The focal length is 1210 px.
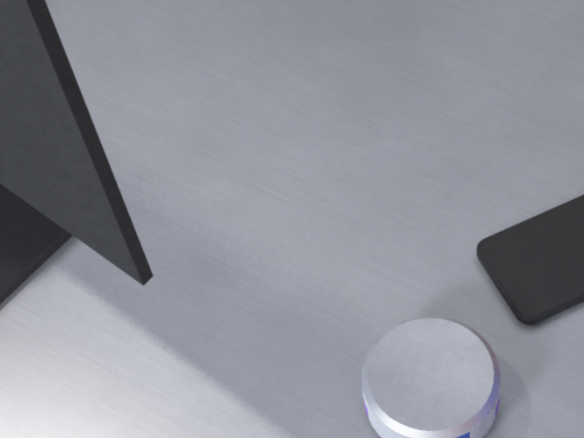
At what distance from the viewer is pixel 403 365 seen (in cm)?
74.1

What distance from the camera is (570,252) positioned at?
0.80 meters

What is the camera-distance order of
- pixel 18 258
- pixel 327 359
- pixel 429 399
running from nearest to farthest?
pixel 429 399, pixel 327 359, pixel 18 258

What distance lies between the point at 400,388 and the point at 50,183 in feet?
0.80

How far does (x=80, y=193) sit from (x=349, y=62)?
360 mm

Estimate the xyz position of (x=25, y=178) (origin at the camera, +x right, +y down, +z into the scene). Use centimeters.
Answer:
(-14.8, -2.2, 67.4)

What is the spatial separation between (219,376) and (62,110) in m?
0.29

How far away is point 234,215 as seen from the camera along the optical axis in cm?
86.2

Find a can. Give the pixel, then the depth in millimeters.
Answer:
[431, 382], 732 millimeters

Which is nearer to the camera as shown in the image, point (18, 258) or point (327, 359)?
point (327, 359)

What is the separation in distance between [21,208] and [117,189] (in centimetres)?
29.3

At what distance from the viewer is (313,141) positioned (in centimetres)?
89.2

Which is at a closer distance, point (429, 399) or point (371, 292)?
point (429, 399)

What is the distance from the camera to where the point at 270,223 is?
0.85 metres

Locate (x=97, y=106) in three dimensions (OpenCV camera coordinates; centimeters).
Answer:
(-14.9, -8.7, 93.5)

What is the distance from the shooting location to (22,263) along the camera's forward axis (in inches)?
33.35

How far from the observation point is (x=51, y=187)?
65.3 centimetres

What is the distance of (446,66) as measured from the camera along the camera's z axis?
919 millimetres
